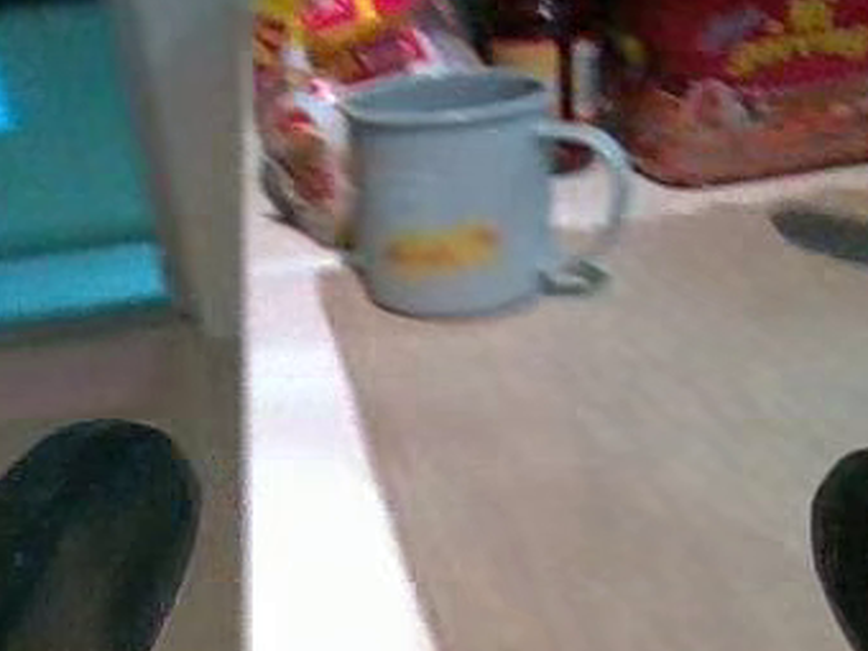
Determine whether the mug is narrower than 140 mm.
yep
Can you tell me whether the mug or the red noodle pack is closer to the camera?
the mug
